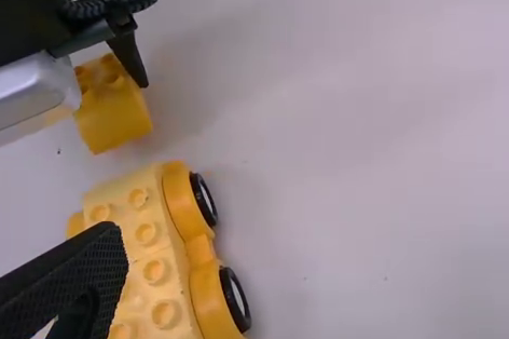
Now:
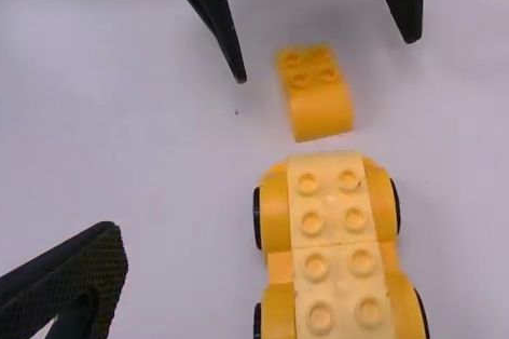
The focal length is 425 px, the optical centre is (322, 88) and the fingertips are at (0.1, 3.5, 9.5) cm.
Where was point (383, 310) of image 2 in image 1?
[178, 309]
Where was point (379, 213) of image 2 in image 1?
[181, 213]
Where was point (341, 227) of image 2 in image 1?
[136, 244]
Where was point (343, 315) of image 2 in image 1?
[139, 326]
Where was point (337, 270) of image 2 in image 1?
[134, 286]
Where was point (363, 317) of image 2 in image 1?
[158, 322]
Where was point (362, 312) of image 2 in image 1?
[157, 317]
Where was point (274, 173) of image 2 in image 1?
[78, 212]
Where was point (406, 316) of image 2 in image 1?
[208, 306]
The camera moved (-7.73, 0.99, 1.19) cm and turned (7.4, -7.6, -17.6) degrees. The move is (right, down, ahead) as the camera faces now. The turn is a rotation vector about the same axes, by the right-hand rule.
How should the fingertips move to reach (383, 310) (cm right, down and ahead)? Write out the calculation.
Same point in image 1: (178, 309)
Lens distortion: small
With the camera's turn undone = (178, 309) rotated by (-7.4, 7.6, 17.6) degrees = (161, 322)
Parallax in x = 161 - 383 = -222 px
Pixels from centre = 161 - 322 = -161 px
Depth = (focal length × move right - pixels from centre × move ahead) / parallax = (425 × (-7.73) - (-161) × 1.19) / (-222) = (-3285.25 - (-191.59)) / (-222) = -3093.66 / (-222) = 13.9 cm
Right of the camera = (x - centre x) × depth / focal length = (383 - 322) × 13.9 / 425 = 2.0 cm
Down from the camera = (y - centre y) × depth / focal length = (310 - 88) × 13.9 / 425 = 7.3 cm
Offset = (right, down, depth) - fingertips = (2.0, 7.3, 13.9) - (0.1, 3.5, 9.5) = (1.9, 3.8, 4.4) cm
Between the fingers? no
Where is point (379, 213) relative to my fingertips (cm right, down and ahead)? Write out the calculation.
Same point in image 1: (181, 213)
Lens distortion: small
With the camera's turn undone = (181, 213) rotated by (-7.4, 7.6, 17.6) degrees = (197, 227)
Parallax in x = 197 - 379 = -182 px
Pixels from centre = 197 - 322 = -125 px
Depth = (focal length × move right - pixels from centre × move ahead) / parallax = (425 × (-7.73) - (-125) × 1.19) / (-182) = (-3285.25 - (-148.75)) / (-182) = -3136.5 / (-182) = 17.2 cm
Right of the camera = (x - centre x) × depth / focal length = (379 - 322) × 17.2 / 425 = 2.3 cm
Down from the camera = (y - centre y) × depth / focal length = (213 - 88) × 17.2 / 425 = 5.1 cm
Offset = (right, down, depth) - fingertips = (2.3, 5.1, 17.2) - (0.1, 3.5, 9.5) = (2.2, 1.6, 7.7) cm
Between the fingers? no
